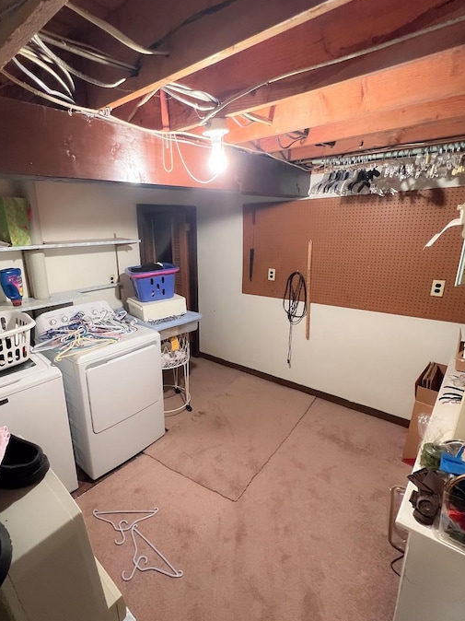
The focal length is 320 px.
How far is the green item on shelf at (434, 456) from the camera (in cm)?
126.8
